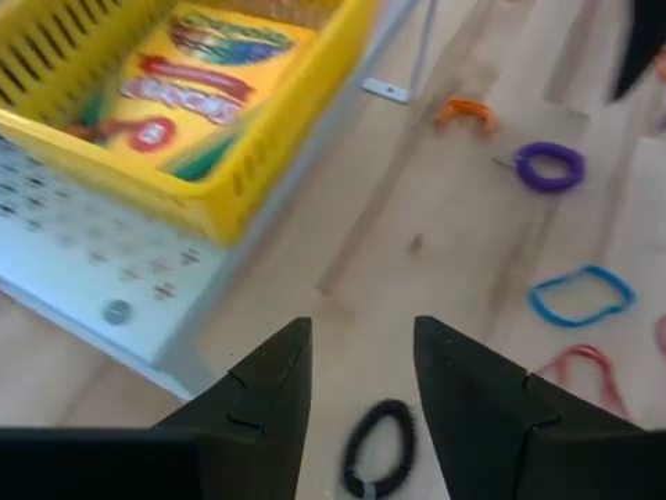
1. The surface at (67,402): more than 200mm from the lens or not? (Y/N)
Y
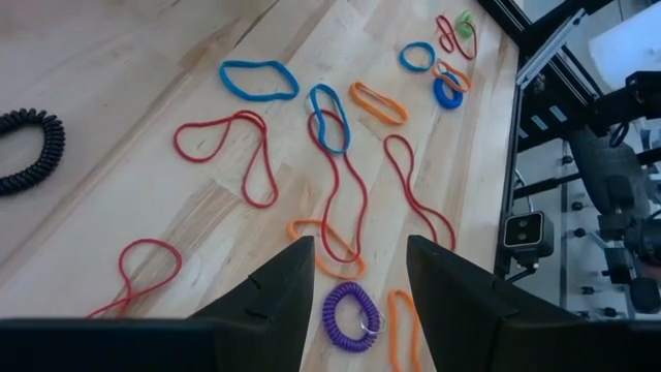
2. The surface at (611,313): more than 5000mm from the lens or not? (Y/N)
N
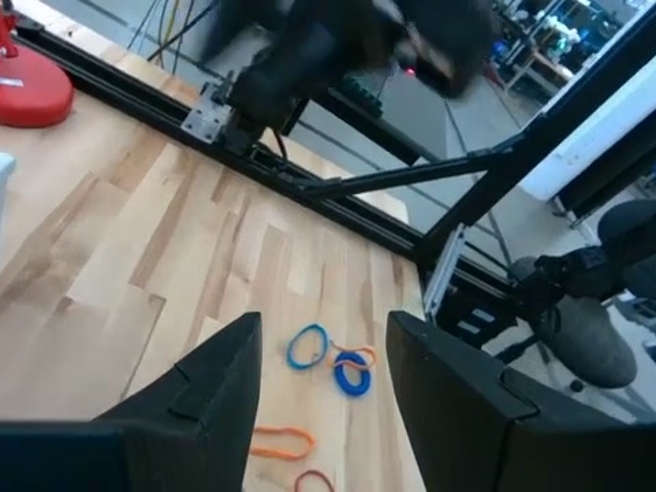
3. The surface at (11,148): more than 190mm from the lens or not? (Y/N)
Y
